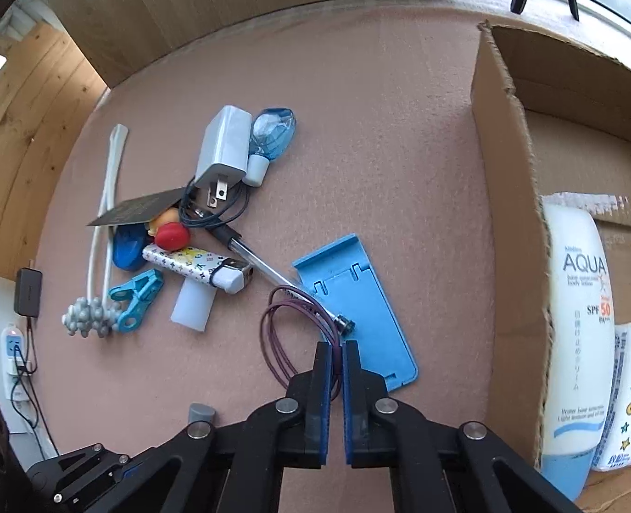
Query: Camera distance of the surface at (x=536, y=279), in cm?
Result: The depth is 7.2 cm.
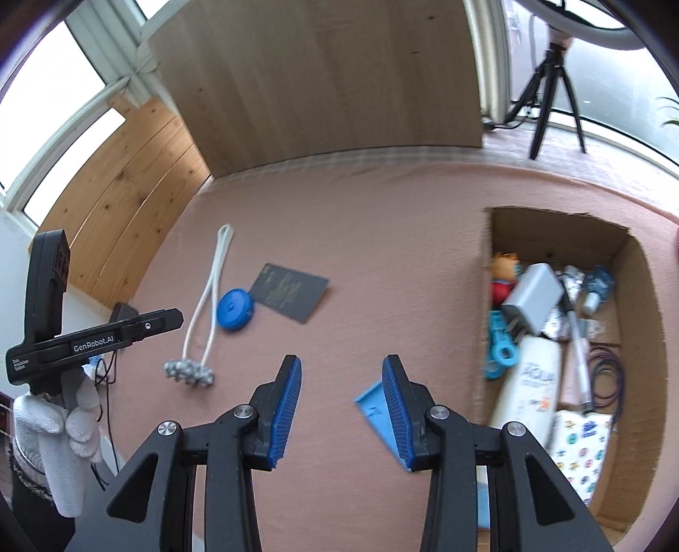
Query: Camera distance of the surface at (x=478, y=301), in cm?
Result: The depth is 20.8 cm.
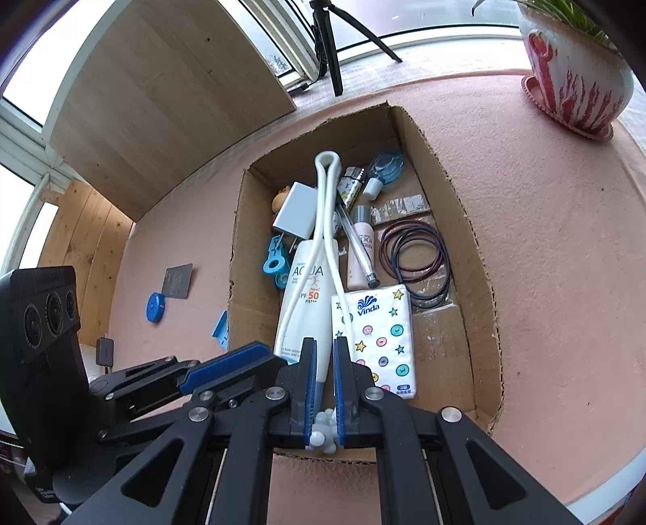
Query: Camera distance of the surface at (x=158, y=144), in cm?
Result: The depth is 38.4 cm.
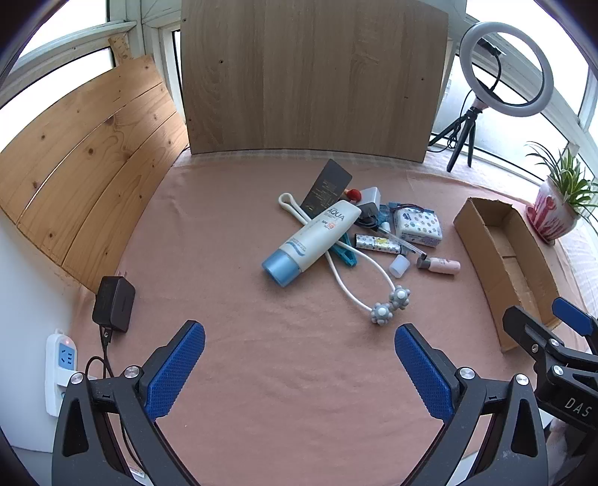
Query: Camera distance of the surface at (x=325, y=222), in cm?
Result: The depth is 30.3 cm.
